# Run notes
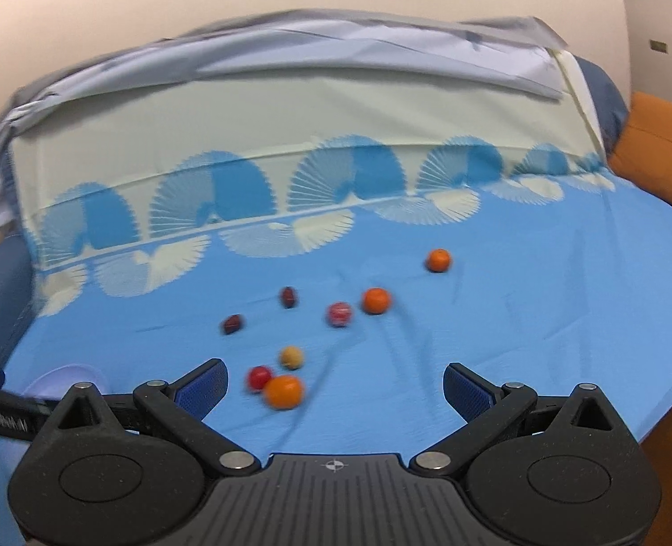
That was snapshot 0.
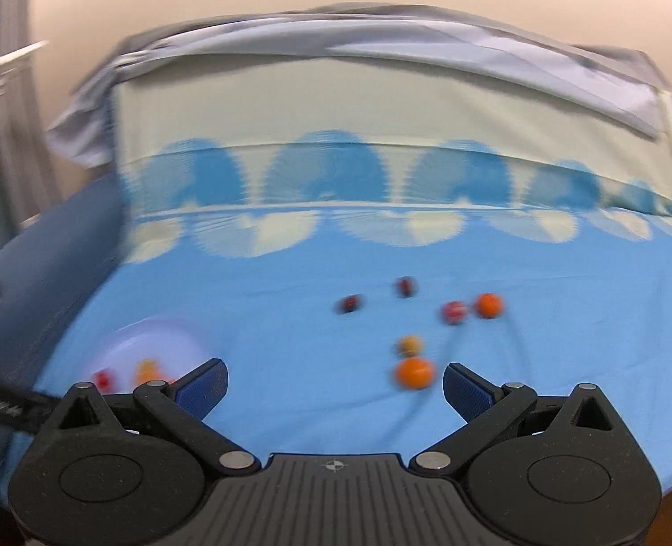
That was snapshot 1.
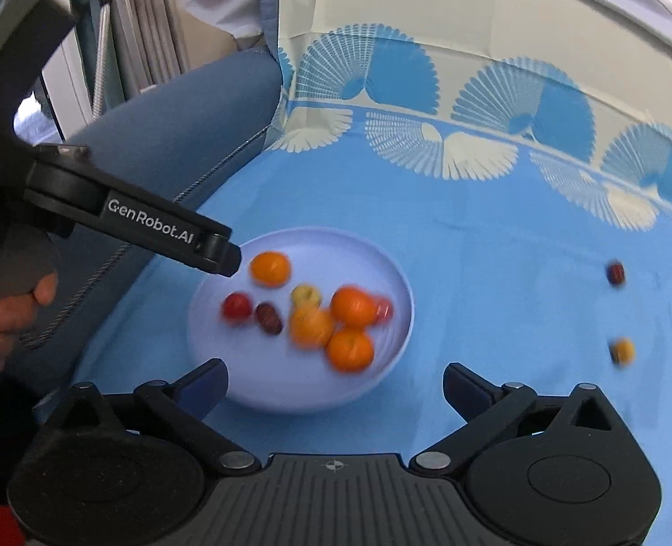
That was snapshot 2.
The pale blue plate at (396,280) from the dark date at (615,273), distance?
Straight line: 28.3 cm.
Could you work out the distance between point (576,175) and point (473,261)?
Close to 32.9 cm.
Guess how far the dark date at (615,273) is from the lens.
Its depth is about 29.7 cm.
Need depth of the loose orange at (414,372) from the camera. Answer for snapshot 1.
Its depth is about 33.5 cm.
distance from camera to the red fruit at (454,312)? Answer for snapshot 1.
Close to 41.5 cm.
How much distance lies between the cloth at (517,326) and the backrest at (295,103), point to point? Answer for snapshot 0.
About 58.3 cm.
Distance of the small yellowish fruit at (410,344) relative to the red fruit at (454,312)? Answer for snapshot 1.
I'd say 8.5 cm.
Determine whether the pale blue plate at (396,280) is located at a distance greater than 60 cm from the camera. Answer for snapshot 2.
No
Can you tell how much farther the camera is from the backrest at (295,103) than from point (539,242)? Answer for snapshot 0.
I'd say 9.4 cm.
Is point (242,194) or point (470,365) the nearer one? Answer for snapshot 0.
Point (470,365) is in front.
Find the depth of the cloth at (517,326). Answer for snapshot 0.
Around 37.4 cm.
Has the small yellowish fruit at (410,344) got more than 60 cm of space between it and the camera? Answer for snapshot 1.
No
